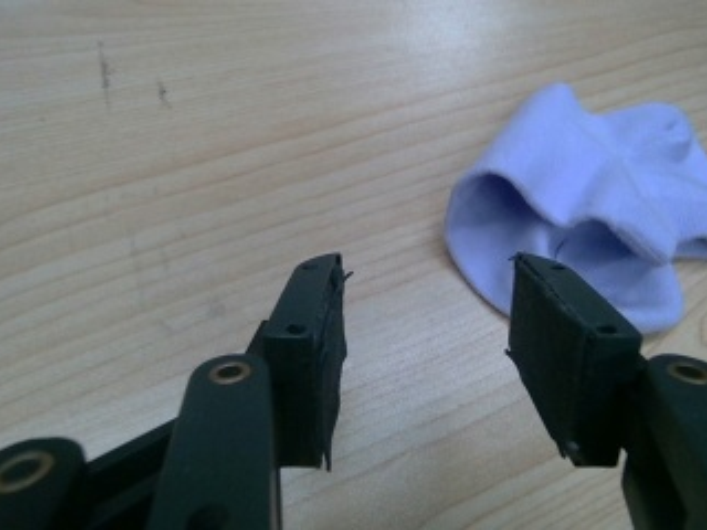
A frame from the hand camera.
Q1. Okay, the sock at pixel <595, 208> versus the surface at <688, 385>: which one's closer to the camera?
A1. The surface at <688, 385> is in front.

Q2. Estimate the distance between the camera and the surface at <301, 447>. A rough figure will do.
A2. Roughly 3 inches.

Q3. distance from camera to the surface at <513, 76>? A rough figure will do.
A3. 8 inches from the camera.

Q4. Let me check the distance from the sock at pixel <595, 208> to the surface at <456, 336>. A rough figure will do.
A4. It comes to 2 inches.

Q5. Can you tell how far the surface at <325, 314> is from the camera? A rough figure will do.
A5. It's roughly 3 inches from the lens.

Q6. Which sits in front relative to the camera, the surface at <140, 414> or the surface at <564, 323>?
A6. The surface at <564, 323>, it seems.

